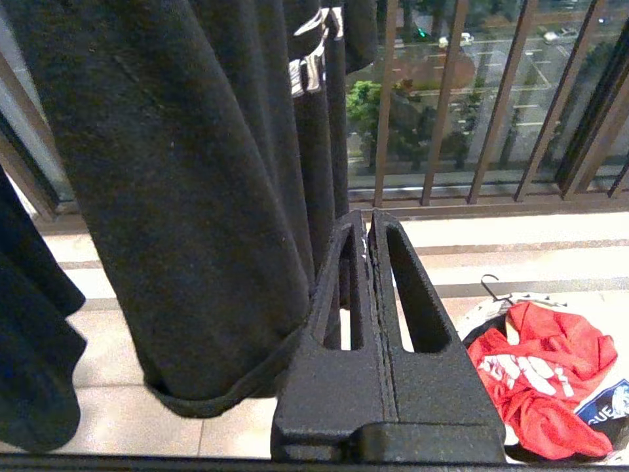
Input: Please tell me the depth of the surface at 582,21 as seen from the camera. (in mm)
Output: 807 mm
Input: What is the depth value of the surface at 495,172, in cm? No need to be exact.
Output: 110 cm
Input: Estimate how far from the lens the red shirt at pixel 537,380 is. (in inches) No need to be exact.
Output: 29 in
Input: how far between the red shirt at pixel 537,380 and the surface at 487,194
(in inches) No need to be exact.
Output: 21 in
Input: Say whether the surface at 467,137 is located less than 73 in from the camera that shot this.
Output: Yes
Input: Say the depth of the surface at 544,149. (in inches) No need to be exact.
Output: 40 in
